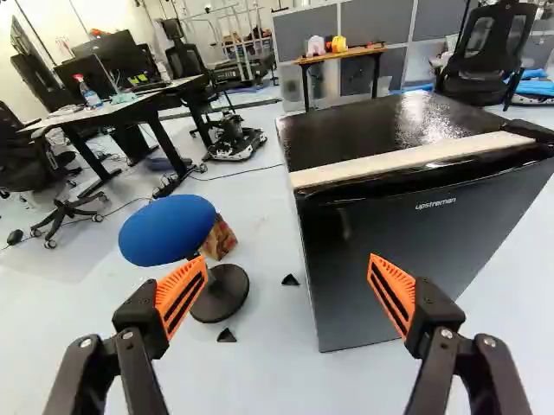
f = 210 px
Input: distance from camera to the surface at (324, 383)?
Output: 766 mm
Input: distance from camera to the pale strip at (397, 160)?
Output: 352 mm
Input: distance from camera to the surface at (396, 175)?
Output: 326 mm
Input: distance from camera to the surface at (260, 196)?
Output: 1707 mm
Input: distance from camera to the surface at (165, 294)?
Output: 129 mm
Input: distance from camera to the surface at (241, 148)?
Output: 2211 mm
